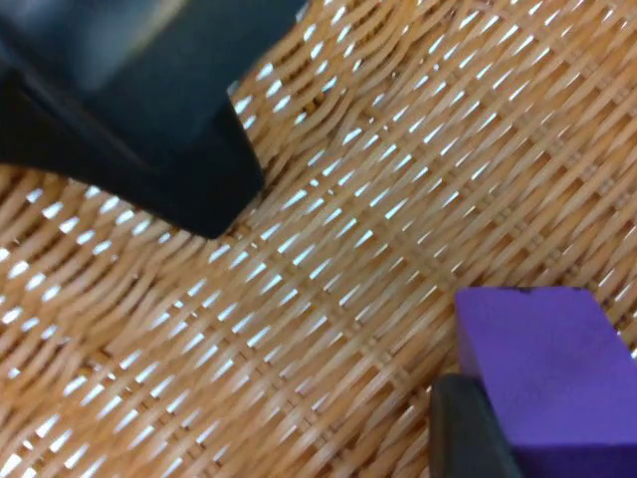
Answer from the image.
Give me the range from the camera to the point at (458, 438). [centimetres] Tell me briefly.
Estimated at 8.9 centimeters.
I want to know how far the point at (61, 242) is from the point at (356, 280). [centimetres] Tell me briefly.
~7.1 centimeters
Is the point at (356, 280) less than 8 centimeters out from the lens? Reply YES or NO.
NO.
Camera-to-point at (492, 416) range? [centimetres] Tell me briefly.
Approximately 9.7 centimeters.
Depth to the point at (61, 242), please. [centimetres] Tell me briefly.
Roughly 14.5 centimeters from the viewpoint.
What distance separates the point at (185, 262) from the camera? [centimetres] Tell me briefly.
Roughly 14.5 centimeters.
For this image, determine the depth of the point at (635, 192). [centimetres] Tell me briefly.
Depth: 13.9 centimeters.
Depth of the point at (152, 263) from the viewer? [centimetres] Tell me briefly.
The point at (152, 263) sits about 14.5 centimeters away.
